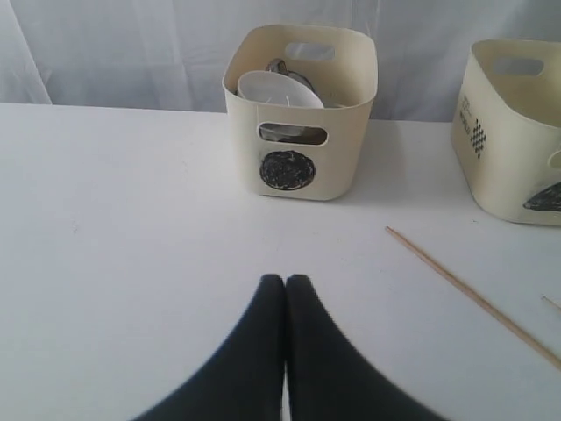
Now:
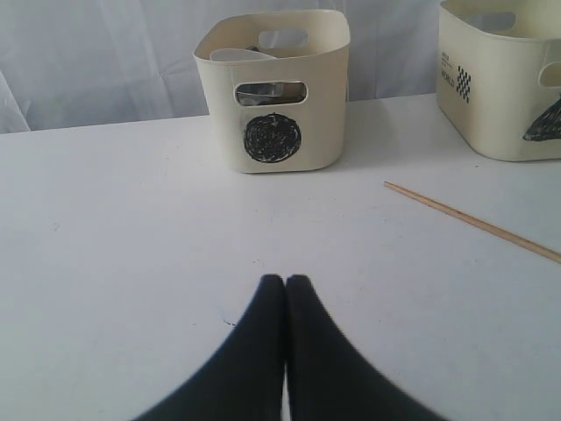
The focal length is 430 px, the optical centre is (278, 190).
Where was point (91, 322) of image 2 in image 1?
[108, 344]
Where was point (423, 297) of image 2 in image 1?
[404, 364]
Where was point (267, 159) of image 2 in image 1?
[280, 186]
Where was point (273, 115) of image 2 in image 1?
[292, 152]
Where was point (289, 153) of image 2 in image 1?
[301, 184]
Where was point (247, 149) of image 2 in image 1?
[262, 176]
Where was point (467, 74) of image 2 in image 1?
[483, 132]
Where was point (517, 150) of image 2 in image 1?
[516, 214]
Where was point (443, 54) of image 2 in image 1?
[464, 97]
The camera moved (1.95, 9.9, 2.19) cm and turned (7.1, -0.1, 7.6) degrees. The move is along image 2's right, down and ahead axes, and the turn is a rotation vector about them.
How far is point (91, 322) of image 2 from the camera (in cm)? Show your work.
Match in image 1: (108, 344)
Lens distortion: small
With the camera's turn undone = (108, 344) rotated by (-7.1, 0.1, -7.6) degrees = (126, 430)
Parallax in y = 430 - 322 = 108 px
Pixels from centre = 430 - 190 = 240 px
Depth = (focal length · move down - pixels from centre · move ahead) / parallax = (430 · 9.9 - 240 · 2.19) / 108 = (4257 - 525.6) / 108 = 3731.4 / 108 = 34.6 cm
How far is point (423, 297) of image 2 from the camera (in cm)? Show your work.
Match in image 1: (404, 364)
Lens distortion: small
With the camera's turn undone = (404, 364) rotated by (-7.1, 0.1, -7.6) degrees = (439, 410)
Parallax in y = 410 - 297 = 113 px
Pixels from centre = 410 - 190 = 220 px
Depth = (focal length · move down - pixels from centre · move ahead) / parallax = (430 · 9.9 - 220 · 2.19) / 113 = (4257 - 481.8) / 113 = 3775.2 / 113 = 33.4 cm
